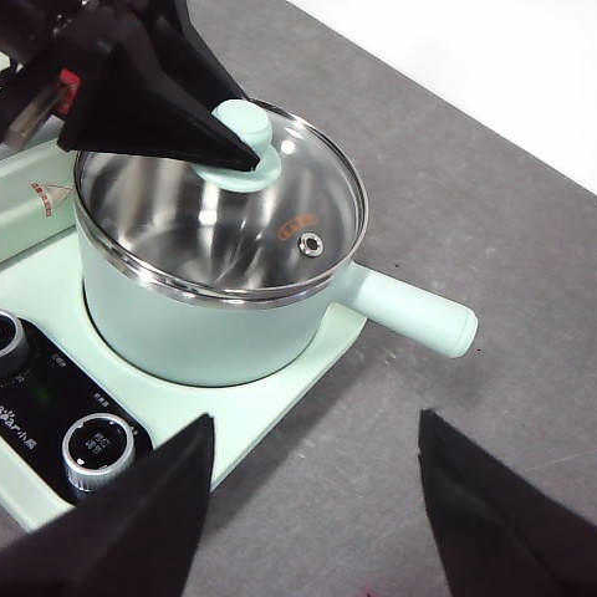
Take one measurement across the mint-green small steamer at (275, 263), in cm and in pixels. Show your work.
True size ≈ 14.8 cm
Edges: (255, 104), (288, 362)
Apparent size = √((288 − 255)² + (362 − 104)²) = 260 px
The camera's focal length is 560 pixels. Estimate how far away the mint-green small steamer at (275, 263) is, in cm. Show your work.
Distance = focal length × true size ÷ apparent size = 560 × 14.8 ÷ 260 = 31.9 cm
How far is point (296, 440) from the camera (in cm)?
38.2
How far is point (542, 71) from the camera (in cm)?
63.3
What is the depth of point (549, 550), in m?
0.071
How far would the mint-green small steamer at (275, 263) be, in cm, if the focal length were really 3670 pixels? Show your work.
Distance = focal length × true size ÷ apparent size = 3670 × 14.8 ÷ 260 = 208.9 cm
